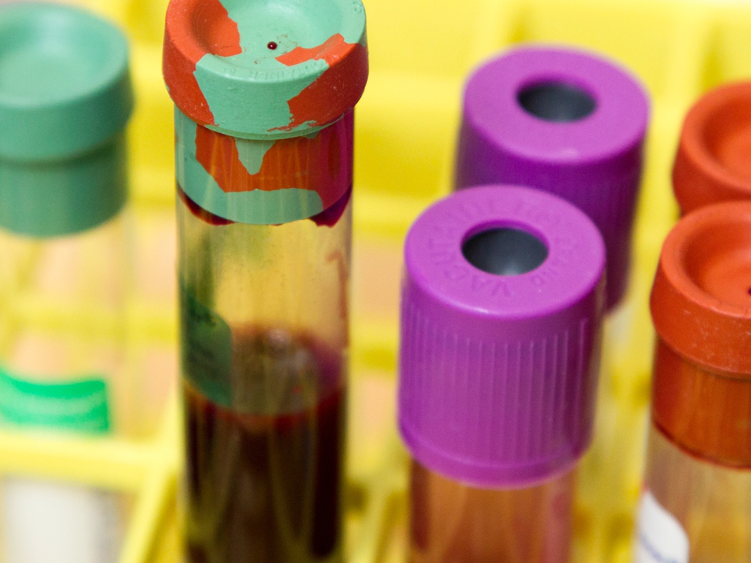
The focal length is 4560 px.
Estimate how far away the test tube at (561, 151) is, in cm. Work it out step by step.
Edge pixels: (609, 60), (609, 309)
True size ~ 2.5 cm
Apparent size = 309 - 60 = 249 px
Distance = focal length * true size / apparent size = 4560 * 2.5 / 249 = 45.8 cm
